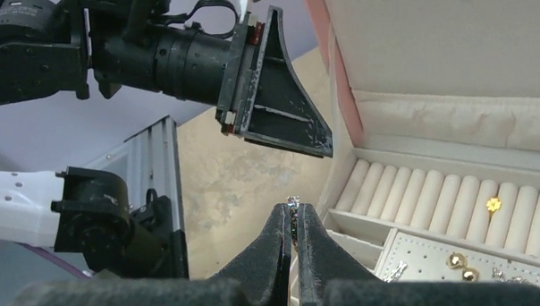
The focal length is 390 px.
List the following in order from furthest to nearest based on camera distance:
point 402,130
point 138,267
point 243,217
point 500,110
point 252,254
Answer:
point 243,217 > point 138,267 > point 402,130 > point 500,110 > point 252,254

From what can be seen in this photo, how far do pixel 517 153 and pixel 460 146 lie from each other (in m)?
0.041

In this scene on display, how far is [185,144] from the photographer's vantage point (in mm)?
647

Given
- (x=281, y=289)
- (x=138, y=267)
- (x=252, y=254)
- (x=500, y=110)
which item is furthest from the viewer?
(x=138, y=267)

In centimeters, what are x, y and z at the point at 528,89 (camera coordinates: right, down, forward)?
(17.6, -4.4, 25.1)

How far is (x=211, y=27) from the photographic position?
24.42 inches

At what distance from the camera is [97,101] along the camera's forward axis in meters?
0.669

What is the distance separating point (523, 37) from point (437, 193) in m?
0.132

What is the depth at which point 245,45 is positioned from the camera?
30.0 centimetres

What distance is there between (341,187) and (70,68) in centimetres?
23.5

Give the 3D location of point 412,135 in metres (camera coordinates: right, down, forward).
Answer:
(0.123, -0.015, 0.327)

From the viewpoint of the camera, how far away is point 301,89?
30.8cm

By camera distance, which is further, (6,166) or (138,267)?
(6,166)

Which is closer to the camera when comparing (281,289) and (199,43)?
(281,289)

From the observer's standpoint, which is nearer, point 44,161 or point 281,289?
point 281,289

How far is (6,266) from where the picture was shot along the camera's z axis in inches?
25.34

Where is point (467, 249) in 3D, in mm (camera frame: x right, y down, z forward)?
(140, 68, 263)

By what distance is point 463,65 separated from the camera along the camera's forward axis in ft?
0.873

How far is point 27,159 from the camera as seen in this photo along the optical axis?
0.710m

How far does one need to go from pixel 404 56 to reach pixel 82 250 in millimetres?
356

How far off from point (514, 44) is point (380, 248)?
16.8 cm

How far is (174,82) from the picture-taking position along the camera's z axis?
1.021 feet

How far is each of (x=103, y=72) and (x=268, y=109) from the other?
133 mm
